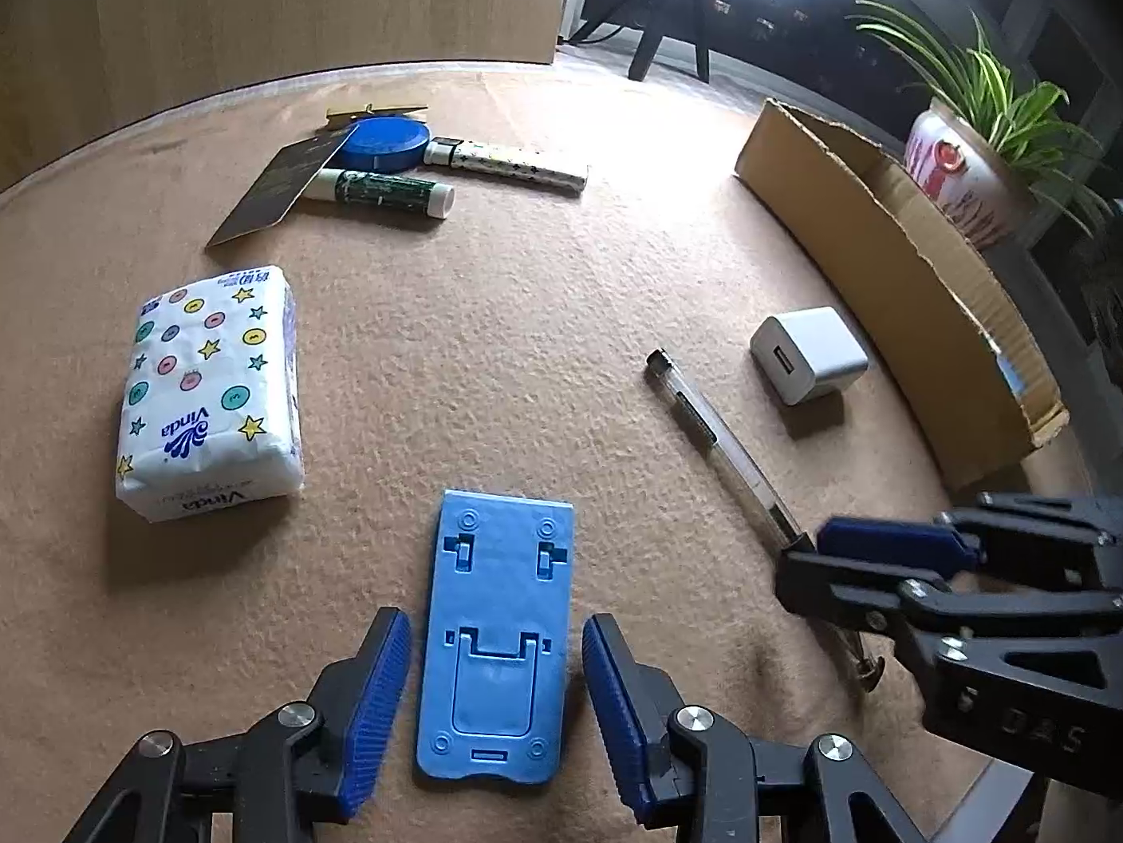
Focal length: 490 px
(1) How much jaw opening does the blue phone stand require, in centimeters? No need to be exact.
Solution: Approximately 4 cm
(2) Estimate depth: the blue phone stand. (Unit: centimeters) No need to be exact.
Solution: Approximately 12 cm
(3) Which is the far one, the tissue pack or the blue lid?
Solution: The blue lid
